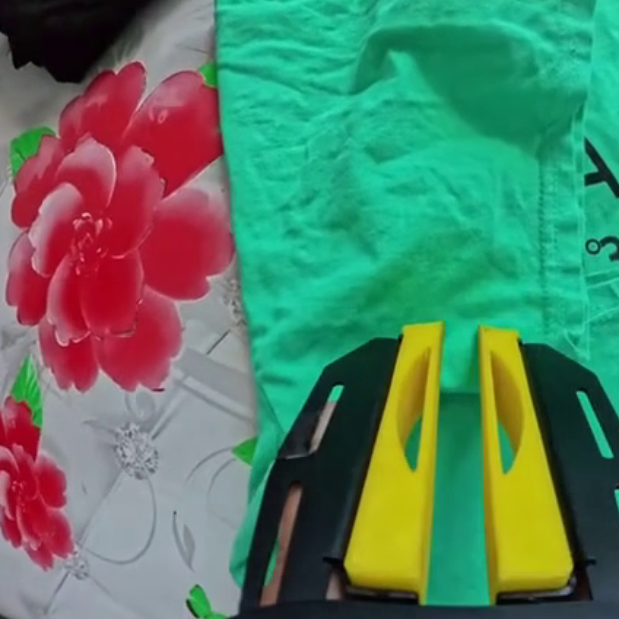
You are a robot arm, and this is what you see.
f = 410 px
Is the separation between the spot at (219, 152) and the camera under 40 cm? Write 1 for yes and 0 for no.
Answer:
1
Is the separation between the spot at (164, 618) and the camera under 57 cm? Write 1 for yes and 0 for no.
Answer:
1
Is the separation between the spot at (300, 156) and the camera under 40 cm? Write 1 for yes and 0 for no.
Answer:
1
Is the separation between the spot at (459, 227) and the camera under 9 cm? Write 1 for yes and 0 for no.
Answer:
0
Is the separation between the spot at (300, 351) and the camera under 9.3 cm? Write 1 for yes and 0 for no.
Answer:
0
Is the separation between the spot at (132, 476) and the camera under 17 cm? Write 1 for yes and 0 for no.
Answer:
0
